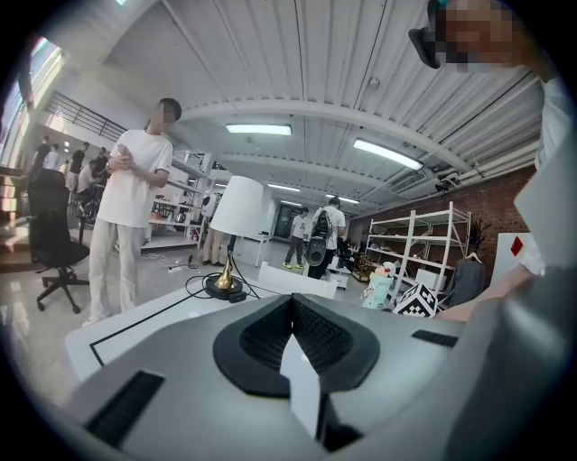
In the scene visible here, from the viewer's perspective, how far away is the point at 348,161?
112.21 inches

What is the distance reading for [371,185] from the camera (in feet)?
10.893

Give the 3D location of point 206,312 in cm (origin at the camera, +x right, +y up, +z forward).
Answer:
(-21.3, -21.4, 29.3)

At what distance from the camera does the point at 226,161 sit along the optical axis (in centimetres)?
399.1

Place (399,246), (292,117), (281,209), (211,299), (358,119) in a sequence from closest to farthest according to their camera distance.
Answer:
(211,299) → (358,119) → (292,117) → (399,246) → (281,209)

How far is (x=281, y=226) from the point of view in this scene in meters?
5.341

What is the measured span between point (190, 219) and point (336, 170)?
3.878 m

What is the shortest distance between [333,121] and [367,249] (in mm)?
3880

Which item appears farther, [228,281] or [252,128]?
[252,128]

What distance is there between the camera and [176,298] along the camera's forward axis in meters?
0.296

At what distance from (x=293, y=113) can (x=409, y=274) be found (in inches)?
147.80

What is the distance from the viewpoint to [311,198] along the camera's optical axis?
500.5 cm

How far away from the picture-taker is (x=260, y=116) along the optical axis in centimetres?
200.3

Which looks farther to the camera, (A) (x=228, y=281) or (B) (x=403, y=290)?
(B) (x=403, y=290)

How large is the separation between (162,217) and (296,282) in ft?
10.593

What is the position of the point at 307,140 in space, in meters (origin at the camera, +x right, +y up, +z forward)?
(0.387, 1.855, 2.474)

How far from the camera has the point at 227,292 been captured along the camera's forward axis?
0.388m

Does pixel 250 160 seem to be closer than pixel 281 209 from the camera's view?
Yes

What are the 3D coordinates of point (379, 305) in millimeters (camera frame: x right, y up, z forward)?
(325, -270, 400)

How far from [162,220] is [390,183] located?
17.421ft

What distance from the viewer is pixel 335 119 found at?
5.067 ft

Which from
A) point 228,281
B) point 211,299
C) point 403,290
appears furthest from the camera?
point 403,290

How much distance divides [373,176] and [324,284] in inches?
147.01
